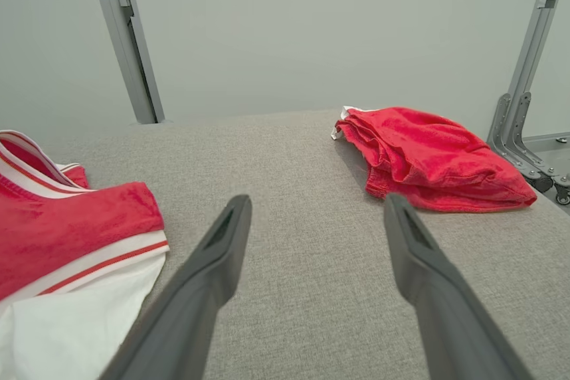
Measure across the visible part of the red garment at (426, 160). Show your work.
Physical size ≈ 16.9 cm
Edge pixels: (349, 141), (530, 187)
Apparent size = sqrt((530 - 349)^2 + (187 - 141)^2) = 187 px
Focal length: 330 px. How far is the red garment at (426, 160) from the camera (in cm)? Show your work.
Depth = focal length * physical size / apparent size = 330 * 16.9 / 187 = 29.8 cm
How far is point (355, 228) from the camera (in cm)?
26.8
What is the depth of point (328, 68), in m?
0.815
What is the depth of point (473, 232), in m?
0.273
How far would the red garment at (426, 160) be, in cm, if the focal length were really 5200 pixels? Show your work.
Depth = focal length * physical size / apparent size = 5200 * 16.9 / 187 = 469.9 cm
